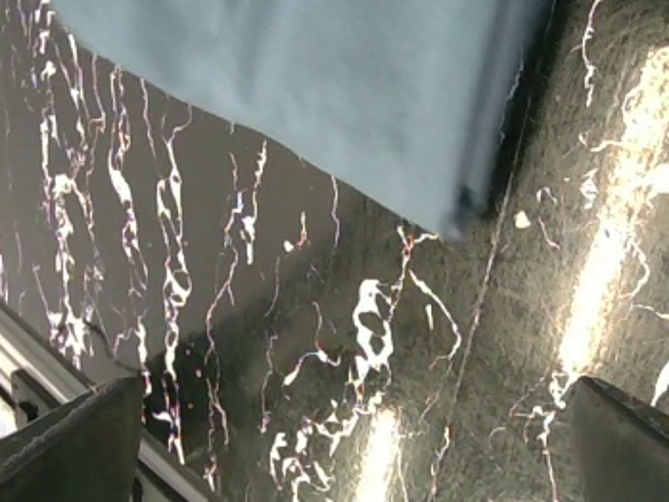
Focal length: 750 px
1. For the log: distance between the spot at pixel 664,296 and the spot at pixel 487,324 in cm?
7.5 cm.
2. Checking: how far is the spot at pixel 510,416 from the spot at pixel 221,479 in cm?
24.0 cm.
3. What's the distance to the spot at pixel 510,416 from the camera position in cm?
30.4 cm.
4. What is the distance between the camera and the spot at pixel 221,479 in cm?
47.8 cm.
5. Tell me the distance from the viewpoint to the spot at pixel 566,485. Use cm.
29.1 cm.
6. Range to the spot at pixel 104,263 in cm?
52.4 cm.
